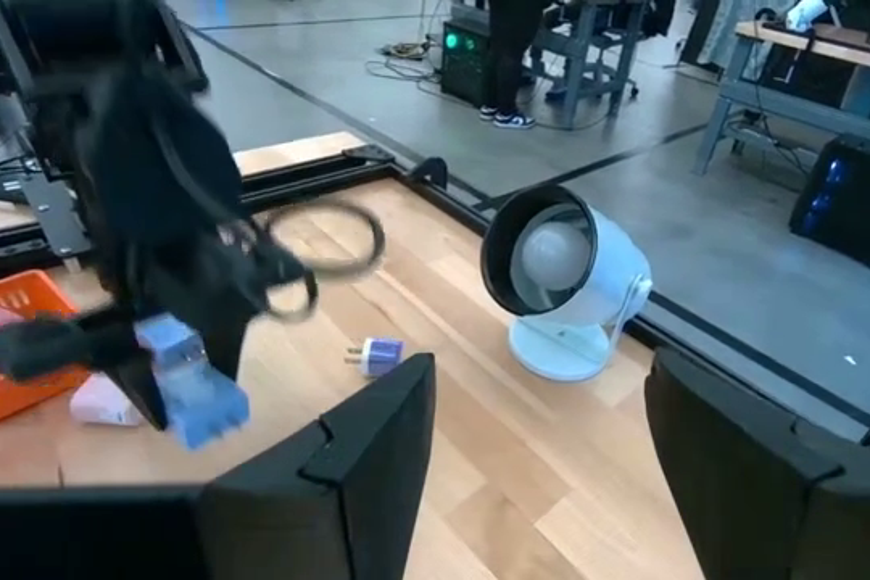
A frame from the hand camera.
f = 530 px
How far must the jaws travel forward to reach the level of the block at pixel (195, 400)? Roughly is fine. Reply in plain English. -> The approach depth from the fingertips to the block at pixel (195, 400) is about 0.20 meters.
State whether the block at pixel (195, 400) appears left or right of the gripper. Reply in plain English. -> The side of the gripper that the block at pixel (195, 400) is on is the left.
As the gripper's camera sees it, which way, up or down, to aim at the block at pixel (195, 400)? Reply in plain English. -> In this camera frame, the fingers aim at the block at pixel (195, 400) once they move down.
